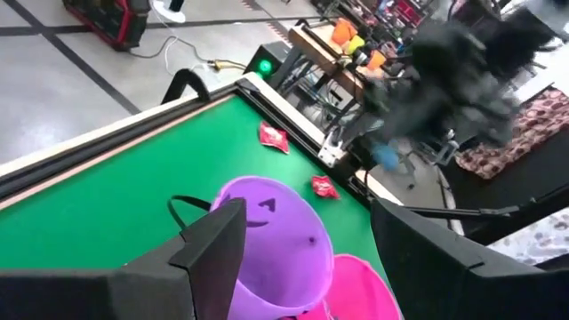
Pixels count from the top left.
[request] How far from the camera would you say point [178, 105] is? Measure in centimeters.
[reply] 59.4 cm.
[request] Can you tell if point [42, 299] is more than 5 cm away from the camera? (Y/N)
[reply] N.
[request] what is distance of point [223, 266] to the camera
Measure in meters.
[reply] 0.079 m.
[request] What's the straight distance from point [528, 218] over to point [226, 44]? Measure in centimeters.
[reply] 301.3 cm.
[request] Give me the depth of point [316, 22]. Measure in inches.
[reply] 82.9 in.
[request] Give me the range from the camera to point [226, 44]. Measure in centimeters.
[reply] 305.7 cm.
